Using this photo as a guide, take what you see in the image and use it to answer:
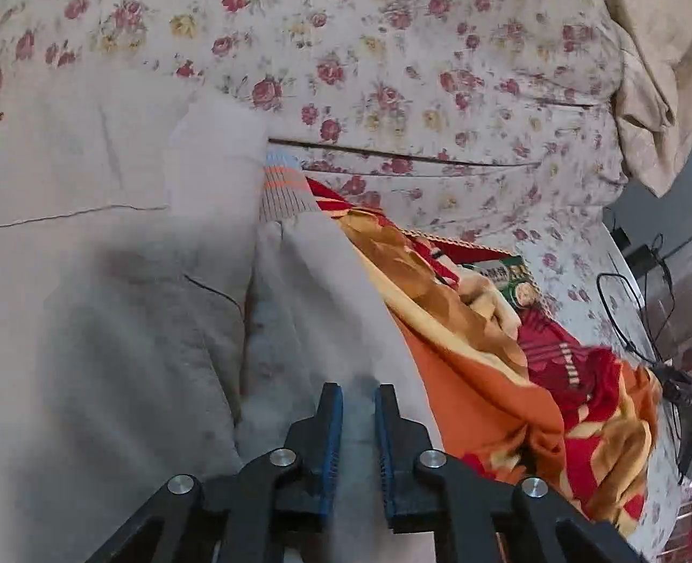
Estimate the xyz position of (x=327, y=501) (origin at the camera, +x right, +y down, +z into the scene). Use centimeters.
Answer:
(-0.5, 5.0, 6.5)

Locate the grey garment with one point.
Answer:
[92, 326]

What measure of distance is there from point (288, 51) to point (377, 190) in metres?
0.166

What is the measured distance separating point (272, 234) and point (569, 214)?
52.6 centimetres

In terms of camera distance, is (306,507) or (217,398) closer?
(306,507)

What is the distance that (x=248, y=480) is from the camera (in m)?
0.066

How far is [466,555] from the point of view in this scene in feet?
0.140

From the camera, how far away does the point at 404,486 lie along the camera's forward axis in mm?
69

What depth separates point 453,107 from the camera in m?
0.317

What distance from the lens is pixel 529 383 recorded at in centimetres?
24.1

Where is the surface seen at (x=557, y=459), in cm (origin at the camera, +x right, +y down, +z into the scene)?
(17.5, 14.5, 20.4)

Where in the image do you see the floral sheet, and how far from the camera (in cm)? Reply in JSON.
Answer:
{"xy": [415, 56], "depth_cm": 28.6}

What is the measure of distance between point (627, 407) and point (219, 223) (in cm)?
40.3

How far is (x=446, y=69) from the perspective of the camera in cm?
30.4

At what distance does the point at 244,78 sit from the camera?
232mm

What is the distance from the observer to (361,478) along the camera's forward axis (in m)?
0.100

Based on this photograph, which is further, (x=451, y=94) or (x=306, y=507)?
(x=451, y=94)

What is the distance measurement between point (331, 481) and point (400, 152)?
0.990 ft

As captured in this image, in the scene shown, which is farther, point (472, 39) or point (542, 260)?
point (542, 260)
